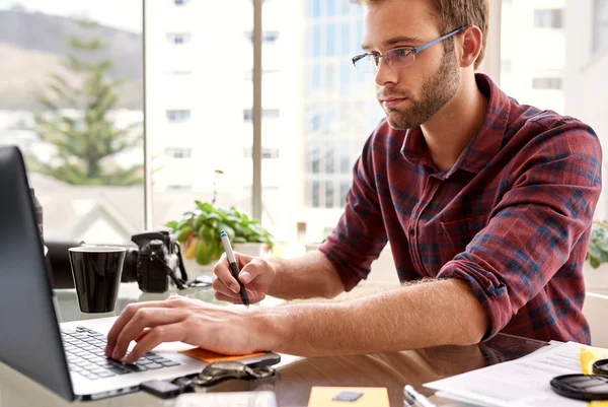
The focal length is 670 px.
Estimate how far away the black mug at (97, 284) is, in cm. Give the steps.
Edges: (97, 245), (97, 314)
Real span ~ 14.4 cm
Span in pixels = 314 - 245 = 69 px
Depth = focal length * real span / span in pixels = 670 * 14.4 / 69 = 139.8 cm
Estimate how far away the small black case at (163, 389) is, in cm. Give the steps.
Edges: (141, 383), (178, 395)
Real span ~ 4.5 cm
Span in pixels = sqrt((178 - 141)**2 + (395 - 383)**2) = 39 px
Depth = focal length * real span / span in pixels = 670 * 4.5 / 39 = 77.3 cm
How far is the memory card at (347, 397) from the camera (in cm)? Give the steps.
Edges: (335, 395), (361, 396)
Real span ~ 3.1 cm
Span in pixels = sqrt((361 - 335)**2 + (396 - 395)**2) = 26 px
Depth = focal length * real span / span in pixels = 670 * 3.1 / 26 = 79.9 cm
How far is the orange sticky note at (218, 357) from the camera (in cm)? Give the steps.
Edges: (181, 351), (259, 356)
Real span ~ 10.8 cm
Span in pixels = sqrt((259 - 181)**2 + (356 - 351)**2) = 78 px
Depth = focal length * real span / span in pixels = 670 * 10.8 / 78 = 92.8 cm
